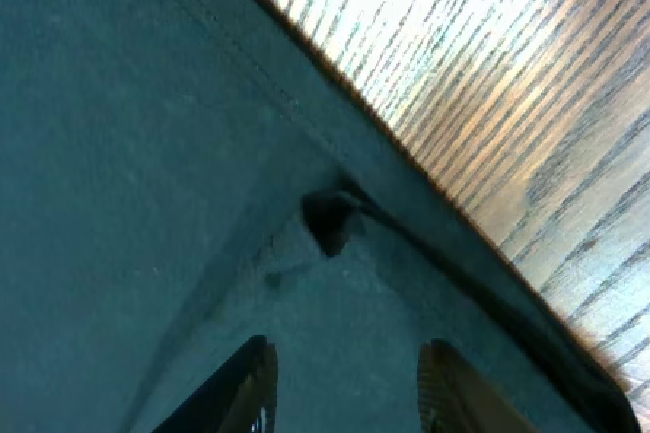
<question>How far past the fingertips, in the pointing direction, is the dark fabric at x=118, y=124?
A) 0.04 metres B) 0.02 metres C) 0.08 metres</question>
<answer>C) 0.08 metres</answer>
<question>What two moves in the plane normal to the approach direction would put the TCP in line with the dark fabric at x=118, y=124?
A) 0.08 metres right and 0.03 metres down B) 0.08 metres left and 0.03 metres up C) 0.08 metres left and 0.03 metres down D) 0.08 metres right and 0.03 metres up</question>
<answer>B) 0.08 metres left and 0.03 metres up</answer>
